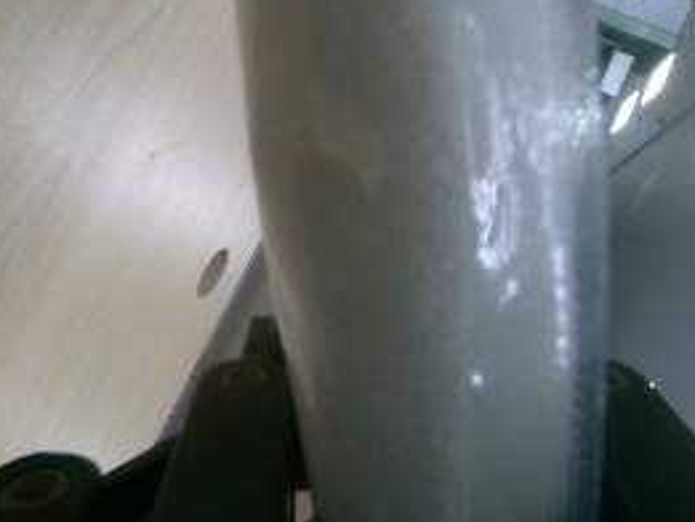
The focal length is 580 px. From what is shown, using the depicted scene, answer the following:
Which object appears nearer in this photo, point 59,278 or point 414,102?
point 414,102

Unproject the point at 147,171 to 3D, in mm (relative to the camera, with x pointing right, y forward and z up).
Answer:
(-120, 343, 54)

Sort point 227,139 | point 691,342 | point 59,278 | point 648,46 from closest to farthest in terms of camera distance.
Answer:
point 59,278, point 227,139, point 691,342, point 648,46

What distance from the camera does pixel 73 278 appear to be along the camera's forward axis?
0.32 meters

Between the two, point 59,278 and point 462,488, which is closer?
point 462,488

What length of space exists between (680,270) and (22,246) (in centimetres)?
276.3

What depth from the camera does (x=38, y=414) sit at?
1.148 ft

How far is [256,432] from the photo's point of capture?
6.9 cm

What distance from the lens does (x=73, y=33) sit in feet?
0.77

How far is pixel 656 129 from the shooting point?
3001 millimetres

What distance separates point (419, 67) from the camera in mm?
60

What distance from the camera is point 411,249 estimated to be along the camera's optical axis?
6.2cm

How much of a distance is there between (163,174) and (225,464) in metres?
0.32

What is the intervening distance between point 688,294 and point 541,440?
108.52 inches

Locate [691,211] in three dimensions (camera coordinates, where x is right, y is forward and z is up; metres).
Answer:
(1.536, 2.605, 0.222)

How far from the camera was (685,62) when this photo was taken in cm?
299.6

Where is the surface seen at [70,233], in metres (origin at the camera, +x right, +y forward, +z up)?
(-0.144, 0.296, 0.015)

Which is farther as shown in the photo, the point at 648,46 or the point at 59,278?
the point at 648,46

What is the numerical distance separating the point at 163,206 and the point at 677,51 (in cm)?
346.2

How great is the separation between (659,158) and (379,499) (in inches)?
129.61

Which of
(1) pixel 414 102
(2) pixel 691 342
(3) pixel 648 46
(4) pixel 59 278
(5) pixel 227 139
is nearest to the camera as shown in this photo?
(1) pixel 414 102

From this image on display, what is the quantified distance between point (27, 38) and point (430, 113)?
0.21 metres

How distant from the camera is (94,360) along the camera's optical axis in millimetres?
389
